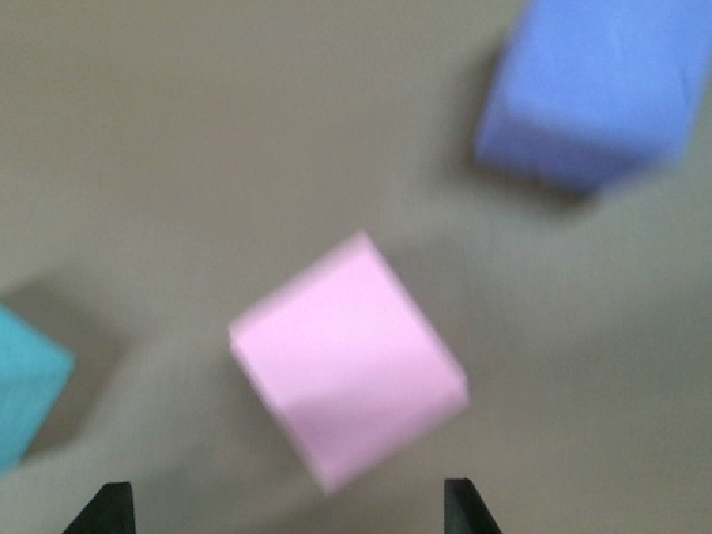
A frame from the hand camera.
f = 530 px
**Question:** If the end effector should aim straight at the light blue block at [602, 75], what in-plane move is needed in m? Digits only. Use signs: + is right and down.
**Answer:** 0.101, -0.130

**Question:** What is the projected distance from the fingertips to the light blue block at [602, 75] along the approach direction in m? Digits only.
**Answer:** 0.020

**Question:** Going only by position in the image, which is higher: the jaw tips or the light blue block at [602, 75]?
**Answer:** the light blue block at [602, 75]

